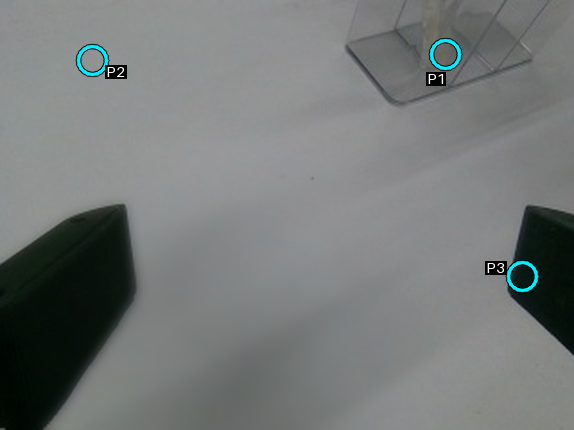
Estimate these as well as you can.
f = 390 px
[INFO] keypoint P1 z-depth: 211 millimeters
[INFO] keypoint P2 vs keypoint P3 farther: keypoint P2
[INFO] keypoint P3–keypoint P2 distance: 229 millimeters
